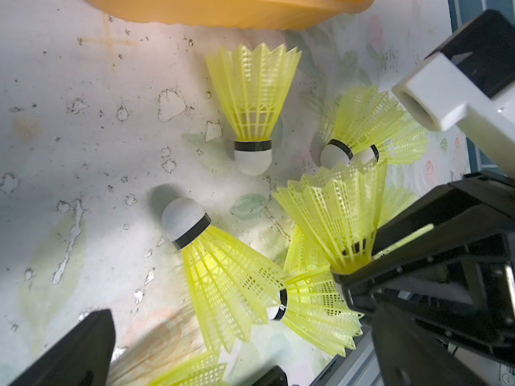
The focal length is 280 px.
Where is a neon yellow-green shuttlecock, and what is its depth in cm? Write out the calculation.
Position in the image: (333, 204)
Opposite edges: (308, 237), (385, 176)
Apparent span = sqrt((385 - 308)**2 + (237 - 176)**2) = 98 px
Physical span ~ 5.7 cm
Distance from the camera = focal length * physical span / apparent span = 280 * 5.7 / 98 = 16.3 cm
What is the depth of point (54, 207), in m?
0.144
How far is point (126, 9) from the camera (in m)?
0.150
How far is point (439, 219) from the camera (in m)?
0.154
